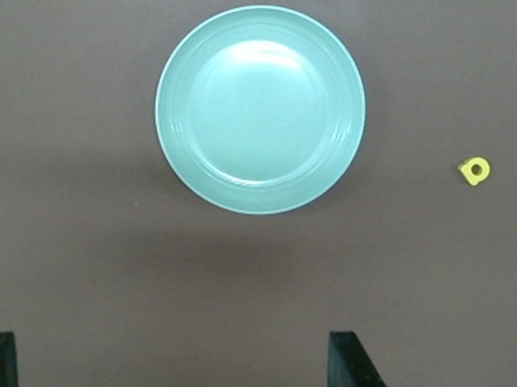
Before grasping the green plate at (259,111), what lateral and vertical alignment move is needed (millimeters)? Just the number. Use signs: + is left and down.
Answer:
[-61, -63]
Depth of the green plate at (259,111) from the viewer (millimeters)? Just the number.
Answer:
516
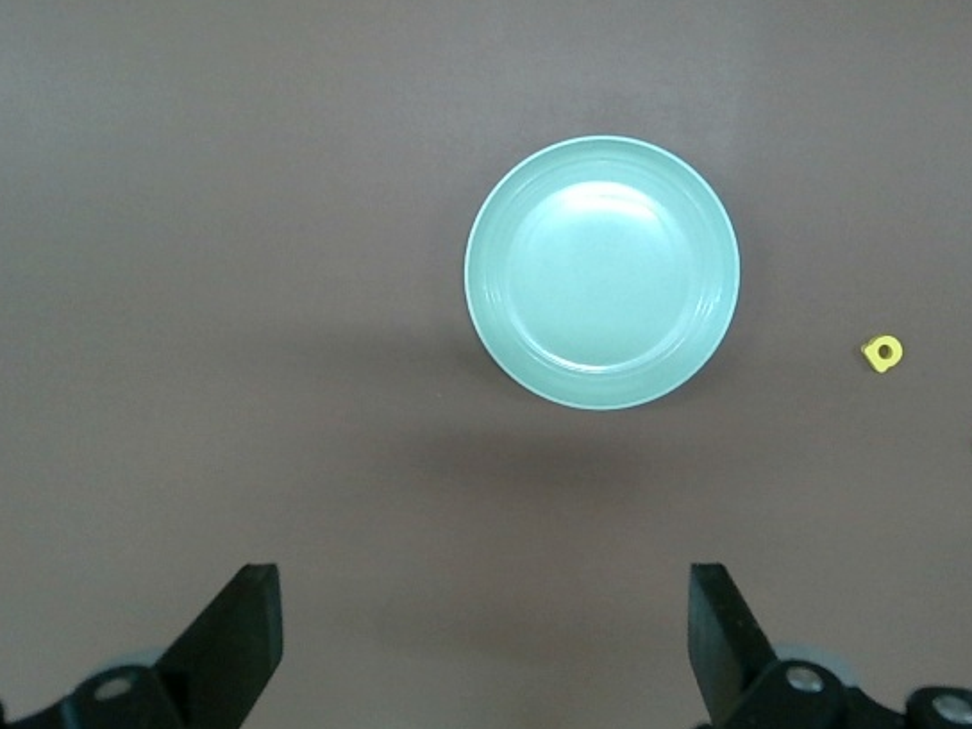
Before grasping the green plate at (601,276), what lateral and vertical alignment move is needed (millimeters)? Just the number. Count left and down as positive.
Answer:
[-62, -61]
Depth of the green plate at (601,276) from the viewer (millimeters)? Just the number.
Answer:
516
